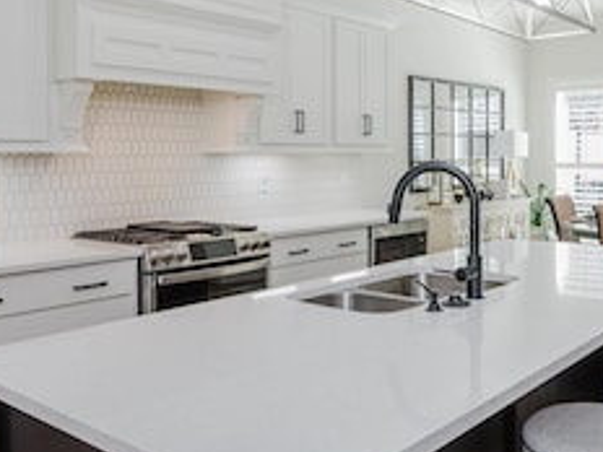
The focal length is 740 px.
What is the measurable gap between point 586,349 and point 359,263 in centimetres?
323

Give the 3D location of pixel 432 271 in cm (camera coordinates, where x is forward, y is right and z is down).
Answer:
(255, 47, 16)

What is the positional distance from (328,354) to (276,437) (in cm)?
45

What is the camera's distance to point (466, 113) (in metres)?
6.62

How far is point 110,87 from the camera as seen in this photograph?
3887mm

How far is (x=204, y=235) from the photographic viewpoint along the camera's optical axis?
3.67 meters

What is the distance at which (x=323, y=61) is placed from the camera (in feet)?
15.4

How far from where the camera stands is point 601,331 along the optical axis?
1643 millimetres

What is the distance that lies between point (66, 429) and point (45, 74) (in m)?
2.51

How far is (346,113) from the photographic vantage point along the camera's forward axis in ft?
16.1

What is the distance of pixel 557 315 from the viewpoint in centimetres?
182

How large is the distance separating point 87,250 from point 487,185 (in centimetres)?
422

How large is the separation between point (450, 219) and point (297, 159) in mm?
1432

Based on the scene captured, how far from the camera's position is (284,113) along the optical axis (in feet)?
14.7

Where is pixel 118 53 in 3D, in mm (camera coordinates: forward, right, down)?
(3476, -813, -793)

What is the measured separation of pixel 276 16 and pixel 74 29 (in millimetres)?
1196

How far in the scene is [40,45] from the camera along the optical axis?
133 inches

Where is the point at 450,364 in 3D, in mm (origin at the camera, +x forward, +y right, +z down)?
(1423, 298, 271)
